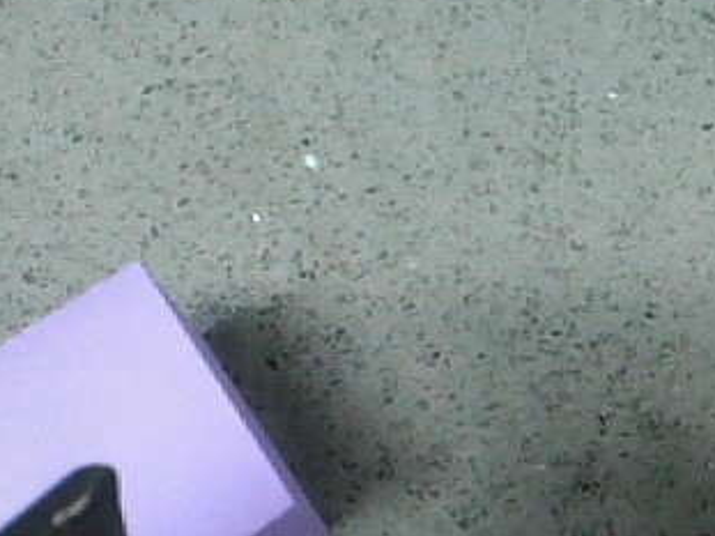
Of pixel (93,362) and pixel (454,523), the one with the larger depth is pixel (454,523).
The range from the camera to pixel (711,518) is 0.268 m.
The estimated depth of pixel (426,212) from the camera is 0.296 m.
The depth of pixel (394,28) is 0.313 m.
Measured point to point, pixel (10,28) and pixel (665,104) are 0.181 m apart.
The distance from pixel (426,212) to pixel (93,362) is 0.102 m.
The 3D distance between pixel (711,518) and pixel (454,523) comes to 0.062 m.
